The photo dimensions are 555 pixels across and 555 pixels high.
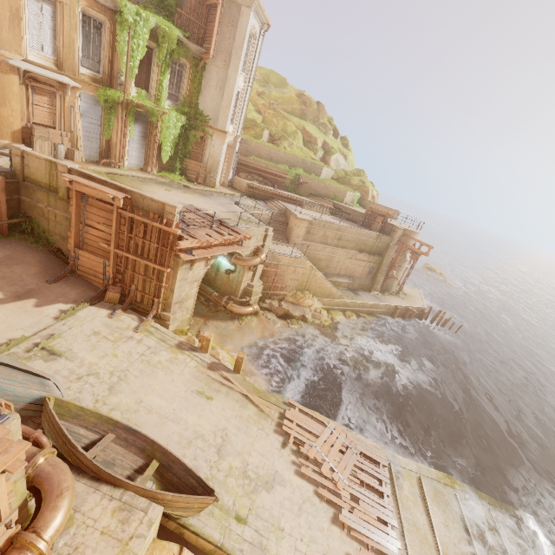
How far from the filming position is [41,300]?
1132cm

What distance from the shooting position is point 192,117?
21.4 meters

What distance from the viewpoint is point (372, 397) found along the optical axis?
59.1 feet

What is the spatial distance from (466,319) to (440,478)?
103 ft

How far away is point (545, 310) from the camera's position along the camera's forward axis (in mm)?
60156

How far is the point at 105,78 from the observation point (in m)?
17.0

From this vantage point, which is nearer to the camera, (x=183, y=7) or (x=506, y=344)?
(x=183, y=7)

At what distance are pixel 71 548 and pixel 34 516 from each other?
40.0 inches

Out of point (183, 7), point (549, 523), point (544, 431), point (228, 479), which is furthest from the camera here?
point (544, 431)

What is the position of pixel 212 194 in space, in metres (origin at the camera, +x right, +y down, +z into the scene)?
(-5.11, -6.56, 21.97)

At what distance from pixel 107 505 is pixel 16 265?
11095 mm

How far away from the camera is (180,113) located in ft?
68.1

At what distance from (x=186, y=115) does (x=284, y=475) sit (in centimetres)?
2341

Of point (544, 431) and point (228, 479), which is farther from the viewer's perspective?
point (544, 431)

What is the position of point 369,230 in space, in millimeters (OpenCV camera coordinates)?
(9163, -4689, 27531)

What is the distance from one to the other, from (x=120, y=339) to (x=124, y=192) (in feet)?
20.6

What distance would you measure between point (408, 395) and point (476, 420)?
17.4 feet

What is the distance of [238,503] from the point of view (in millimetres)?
8695

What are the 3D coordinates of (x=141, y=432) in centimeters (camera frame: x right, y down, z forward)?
(-421, 480, 861)

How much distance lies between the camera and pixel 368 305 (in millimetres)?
26438

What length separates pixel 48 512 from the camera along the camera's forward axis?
5113 millimetres

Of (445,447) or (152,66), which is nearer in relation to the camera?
(445,447)

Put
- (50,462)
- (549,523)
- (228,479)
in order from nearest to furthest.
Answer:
(50,462) → (228,479) → (549,523)
